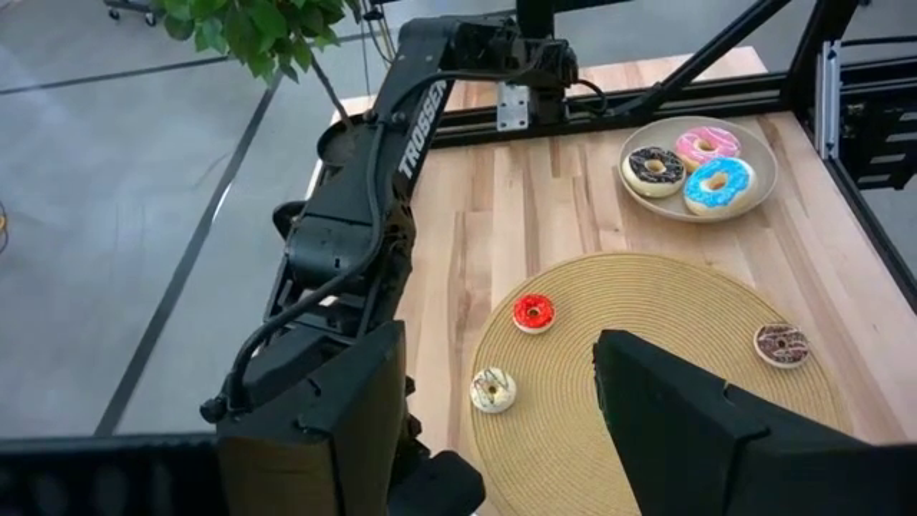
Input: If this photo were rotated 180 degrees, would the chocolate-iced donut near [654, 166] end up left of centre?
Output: Yes.
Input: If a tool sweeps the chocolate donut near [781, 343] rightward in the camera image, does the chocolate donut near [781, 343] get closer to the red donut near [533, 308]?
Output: No.
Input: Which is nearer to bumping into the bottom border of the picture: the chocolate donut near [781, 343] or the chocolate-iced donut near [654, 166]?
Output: The chocolate donut.
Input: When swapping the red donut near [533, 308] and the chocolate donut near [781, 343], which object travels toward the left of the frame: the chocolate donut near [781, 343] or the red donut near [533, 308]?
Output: The chocolate donut.
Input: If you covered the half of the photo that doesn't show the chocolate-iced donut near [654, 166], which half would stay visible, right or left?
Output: Right.
